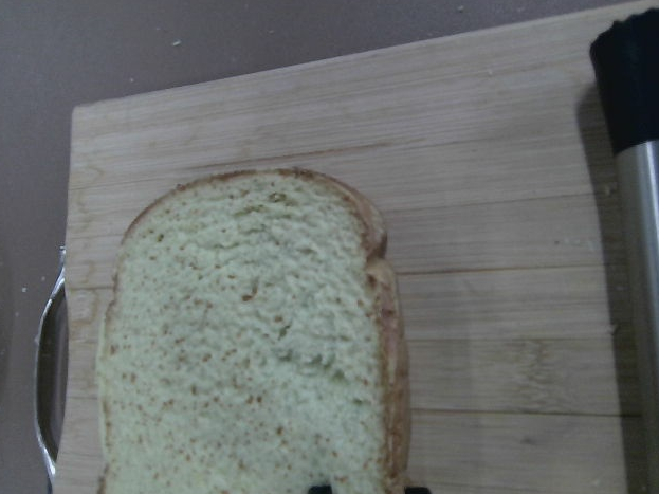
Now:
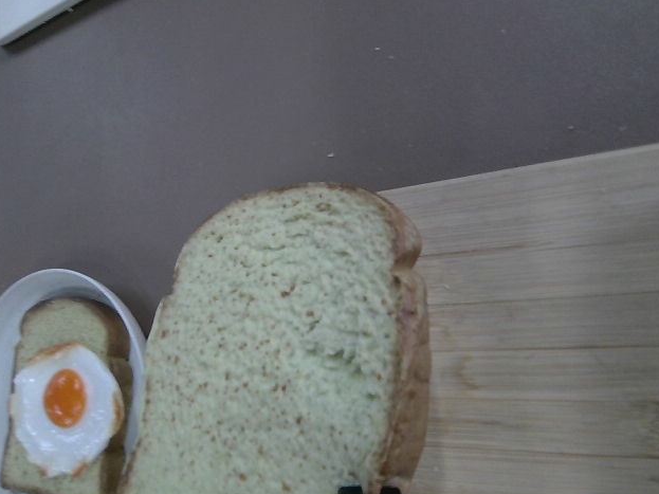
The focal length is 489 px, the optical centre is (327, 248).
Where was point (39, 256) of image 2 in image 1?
out of view
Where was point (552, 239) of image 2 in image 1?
[425, 134]
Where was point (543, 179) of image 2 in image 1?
[419, 59]
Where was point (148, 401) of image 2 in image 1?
moved
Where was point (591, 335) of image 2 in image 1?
[463, 256]
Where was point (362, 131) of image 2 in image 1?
[217, 14]
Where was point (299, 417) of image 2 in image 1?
moved
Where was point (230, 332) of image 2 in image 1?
moved
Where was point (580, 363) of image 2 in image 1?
[447, 291]
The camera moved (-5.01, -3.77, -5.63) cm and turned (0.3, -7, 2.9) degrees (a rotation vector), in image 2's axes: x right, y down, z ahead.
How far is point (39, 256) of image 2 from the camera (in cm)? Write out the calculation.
In image 1: out of view, so can't triangulate
Depth by eye ≈ 41.0 cm
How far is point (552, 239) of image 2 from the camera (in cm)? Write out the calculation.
In image 1: (425, 134)
Lens distortion: small
Without the rotation = (425, 134) rotated by (-0.3, 7, -2.9) degrees = (483, 127)
Shift in y = 127 − 239 = -112 px
Pixels from centre = 127 − 248 = -121 px
Depth = (focal length × move down − pixels from centre × move ahead) / shift = (489 × (-3.77) − (-121) × (-5.63)) / (-112) = (-1843.53 − 681.23) / (-112) = -2524.76 / (-112) = 22.5 cm
